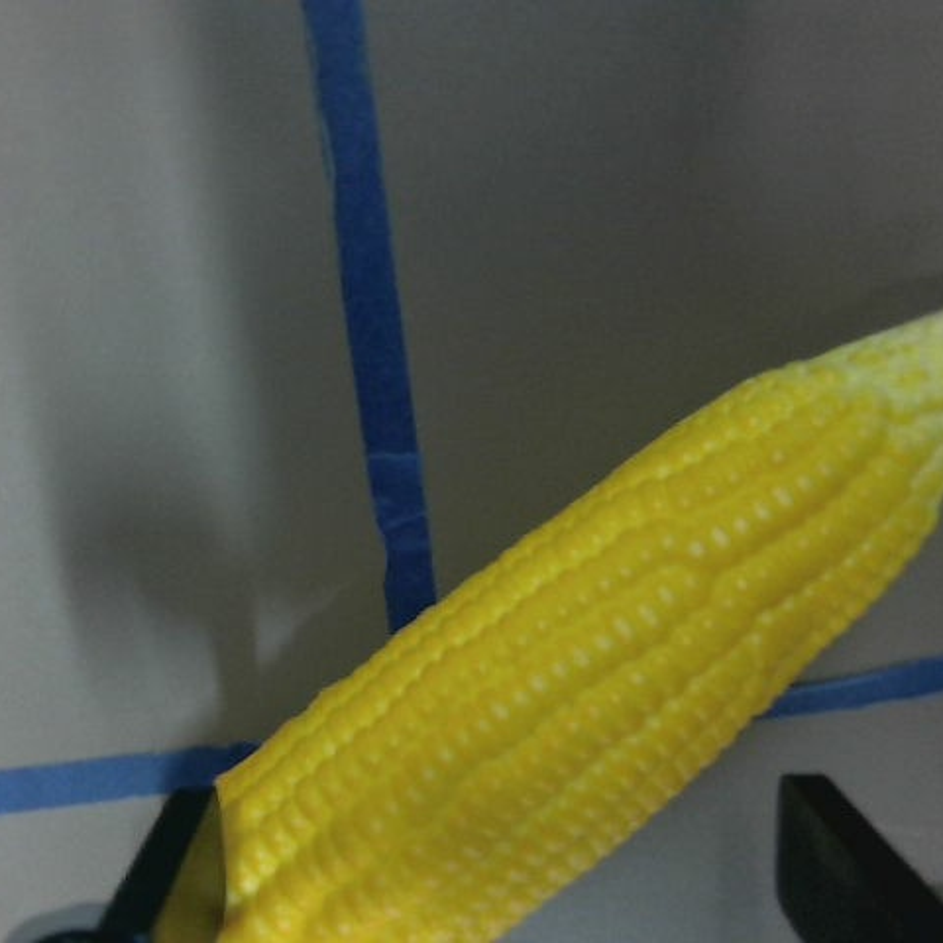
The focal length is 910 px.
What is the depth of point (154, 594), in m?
0.18
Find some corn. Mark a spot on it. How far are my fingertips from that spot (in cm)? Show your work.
Where the fingertips would meet: pixel (492, 802), depth ≈ 16.0 cm
Corn: pixel (545, 708), depth ≈ 13.9 cm
Ahead = object depth - fingertip depth = 13.9 - 16.0 = -2.1 cm
Right of the fingertips ≈ 0.6 cm
Down from the fingertips ≈ -2.2 cm
Distance = √(ahead² + right² + down²) = √((-2.1)² + 0.6² + (-2.2)²) = 3.1 cm
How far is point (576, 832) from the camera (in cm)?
14.1
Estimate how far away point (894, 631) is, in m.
0.19
